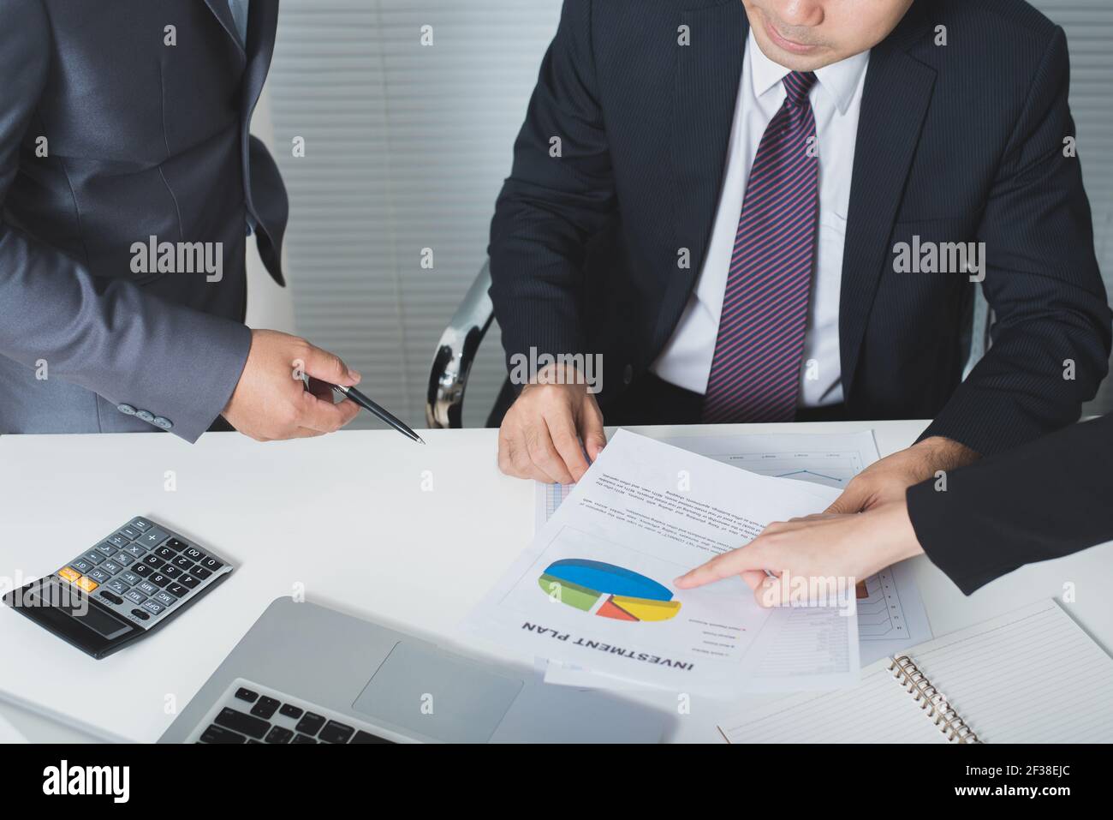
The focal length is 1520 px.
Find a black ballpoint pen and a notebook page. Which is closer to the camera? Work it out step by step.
Black ballpoint pen: at (377, 411), depth ≈ 106.4 cm
Notebook page: at (839, 716), depth ≈ 89.2 cm
Compare the depths: 89.2 < 106.4
Answer: notebook page
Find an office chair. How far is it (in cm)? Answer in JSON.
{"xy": [483, 314], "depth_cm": 133.3}
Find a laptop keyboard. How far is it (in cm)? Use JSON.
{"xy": [277, 719], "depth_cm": 88.1}
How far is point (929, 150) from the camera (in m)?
1.216
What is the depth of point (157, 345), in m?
1.060
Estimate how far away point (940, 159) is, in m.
1.217
